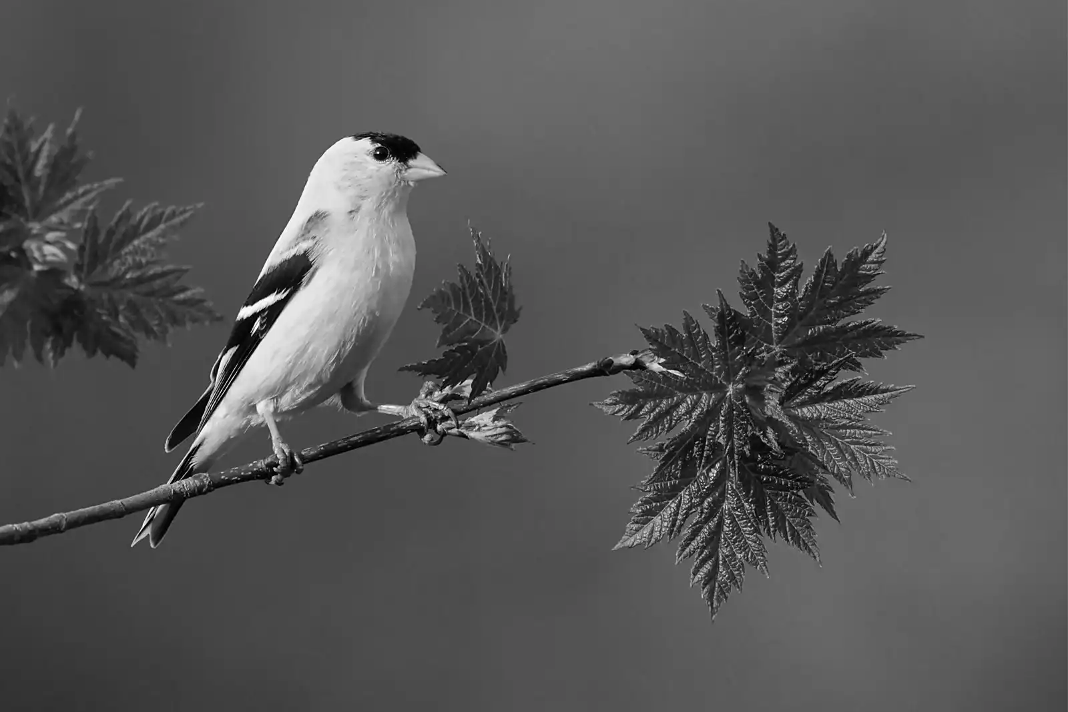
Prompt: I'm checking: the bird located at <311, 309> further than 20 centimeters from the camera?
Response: yep

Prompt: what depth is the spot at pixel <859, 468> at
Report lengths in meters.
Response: Around 0.361 meters.

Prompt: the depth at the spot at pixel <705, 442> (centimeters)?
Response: 37.3 centimeters from the camera.

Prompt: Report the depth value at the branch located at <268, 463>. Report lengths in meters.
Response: 0.394 meters, roughly.

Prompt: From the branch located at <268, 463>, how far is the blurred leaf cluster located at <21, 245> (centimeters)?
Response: 7.9 centimeters

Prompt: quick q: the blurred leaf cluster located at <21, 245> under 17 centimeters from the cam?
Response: nope

